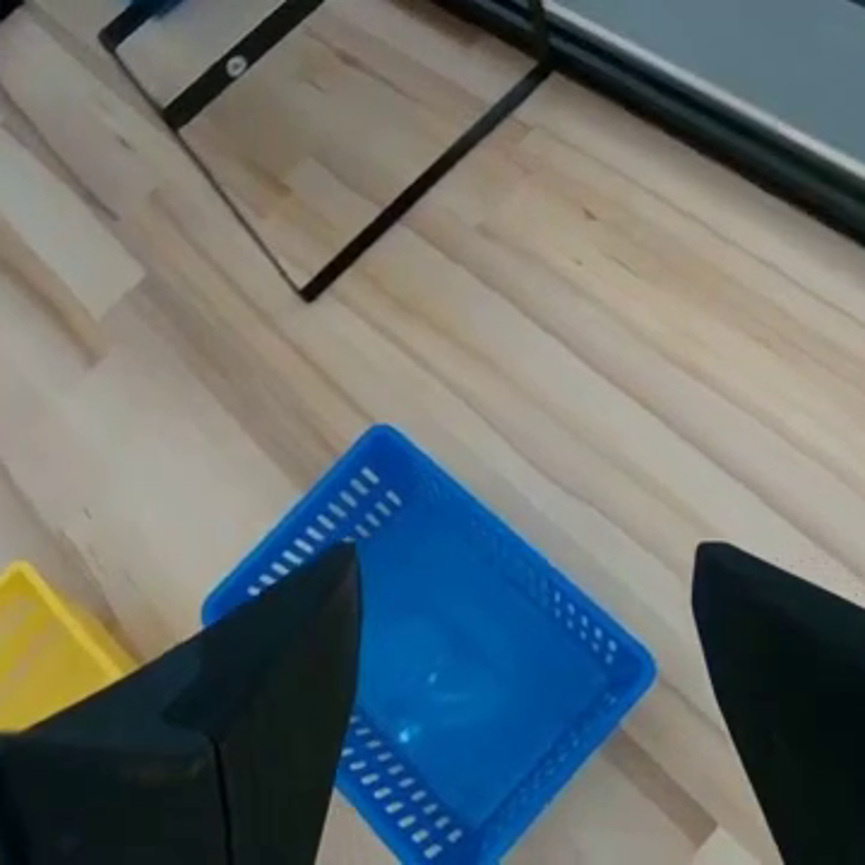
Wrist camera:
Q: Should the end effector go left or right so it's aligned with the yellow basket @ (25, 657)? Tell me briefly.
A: Pretty sure it's left.
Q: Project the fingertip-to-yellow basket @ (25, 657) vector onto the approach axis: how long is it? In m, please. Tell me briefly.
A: The yellow basket @ (25, 657) is 0.217 m ahead.
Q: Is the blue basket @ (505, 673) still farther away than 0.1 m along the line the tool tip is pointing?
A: yes
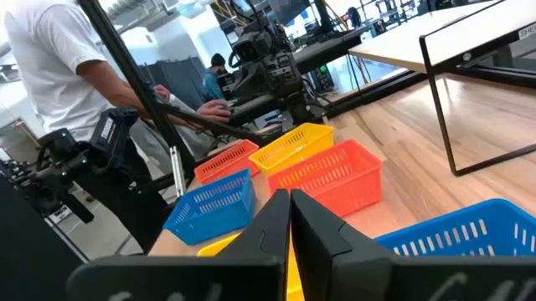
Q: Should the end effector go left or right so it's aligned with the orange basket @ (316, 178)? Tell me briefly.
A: Pretty sure it's right.
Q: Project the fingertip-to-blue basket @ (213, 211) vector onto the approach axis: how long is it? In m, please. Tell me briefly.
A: The blue basket @ (213, 211) is 0.277 m ahead.
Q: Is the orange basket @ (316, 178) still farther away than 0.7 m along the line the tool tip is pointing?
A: no
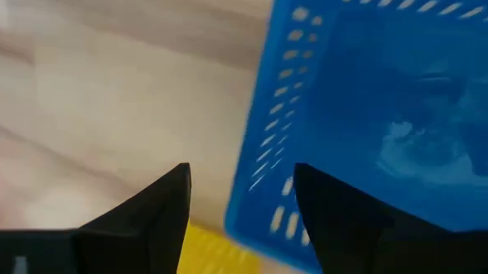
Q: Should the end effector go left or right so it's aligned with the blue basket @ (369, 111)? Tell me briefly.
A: Pretty sure it's right.
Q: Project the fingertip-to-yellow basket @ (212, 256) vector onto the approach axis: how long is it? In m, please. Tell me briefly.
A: The yellow basket @ (212, 256) is 0.057 m ahead.
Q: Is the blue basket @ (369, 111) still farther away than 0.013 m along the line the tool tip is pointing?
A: yes
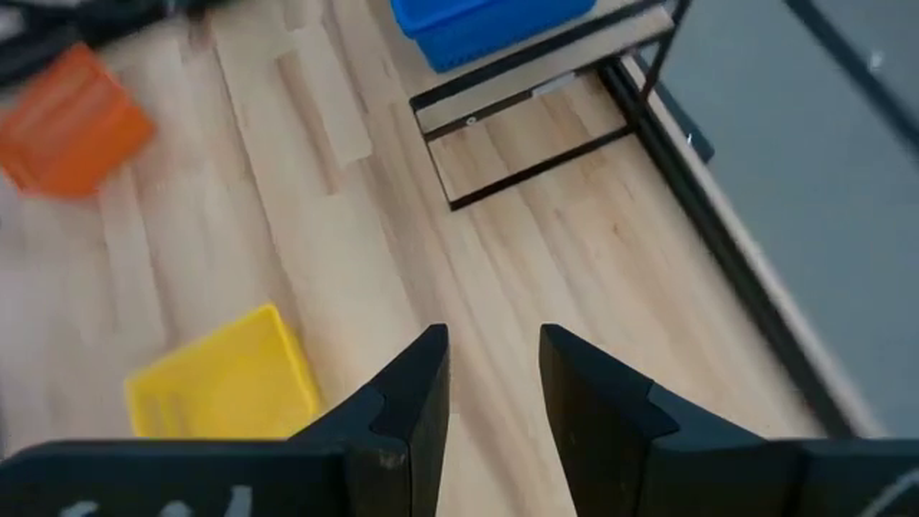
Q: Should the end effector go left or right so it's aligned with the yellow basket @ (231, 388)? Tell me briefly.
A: Pretty sure it's left.
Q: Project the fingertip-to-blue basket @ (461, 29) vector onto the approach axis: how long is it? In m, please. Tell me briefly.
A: The blue basket @ (461, 29) is 0.242 m ahead.
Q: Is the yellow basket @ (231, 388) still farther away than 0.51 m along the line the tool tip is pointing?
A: no
